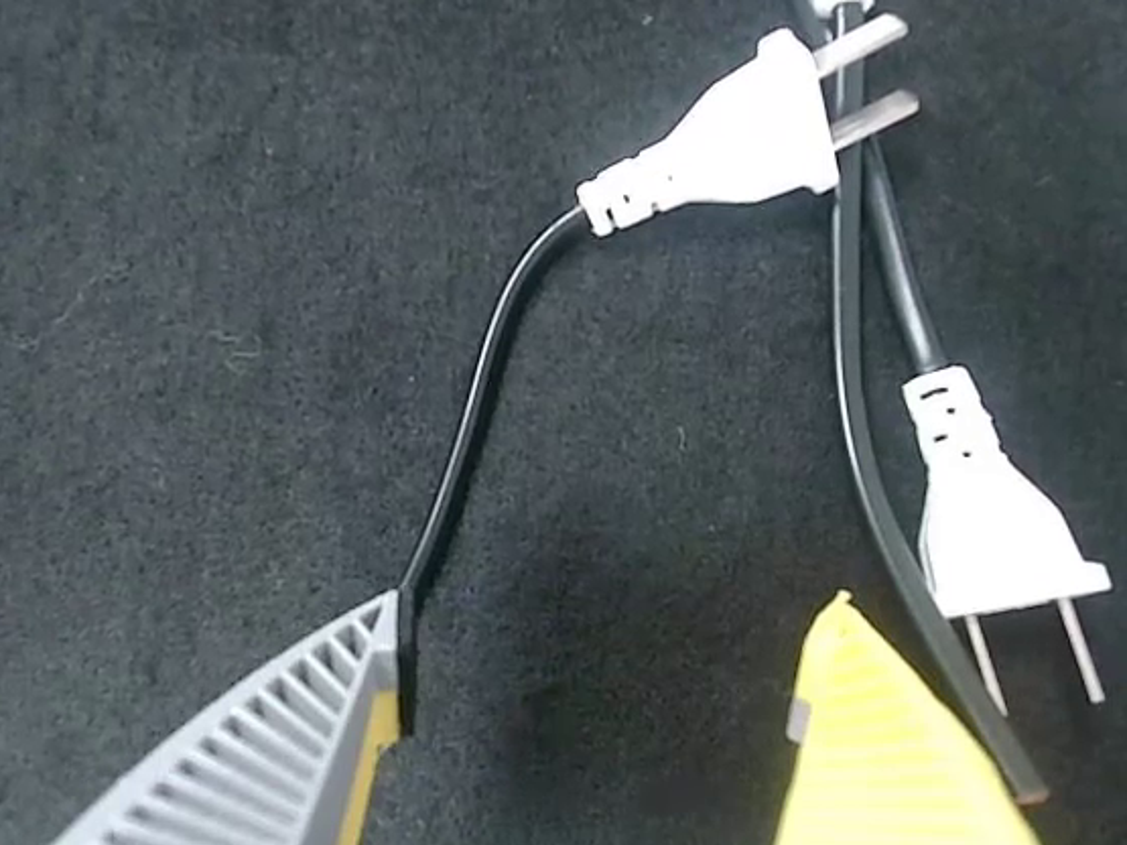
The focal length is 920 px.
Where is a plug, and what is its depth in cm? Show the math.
Position in the image: (998, 549)
Endpoints: (931, 585), (1058, 509)
Apparent span = √((1058 − 931)² + (585 − 509)²) = 148 px
Real span ≈ 2.1 cm
Depth = focal length × real span / apparent span = 920 × 2.1 / 148 = 13.1 cm
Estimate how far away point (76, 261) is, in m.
0.167
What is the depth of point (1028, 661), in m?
0.145
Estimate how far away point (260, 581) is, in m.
0.157
